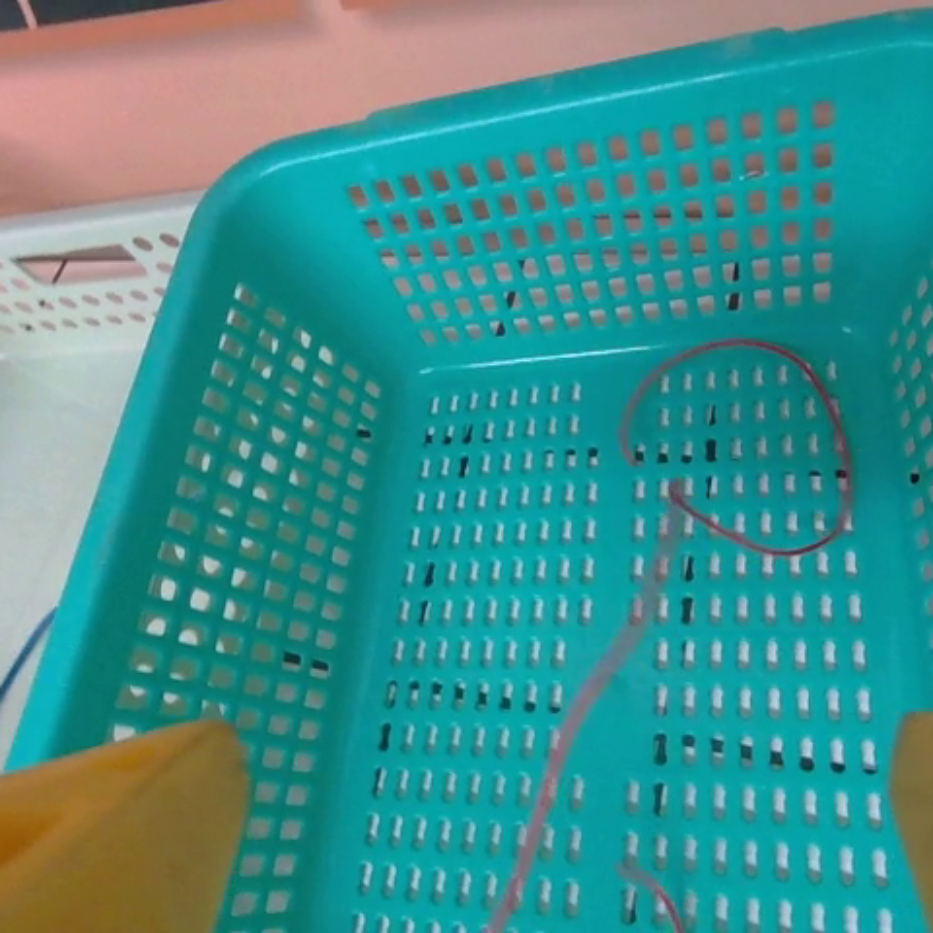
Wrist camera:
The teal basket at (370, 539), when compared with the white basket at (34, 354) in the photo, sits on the right.
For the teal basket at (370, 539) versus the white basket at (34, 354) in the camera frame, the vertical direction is down.
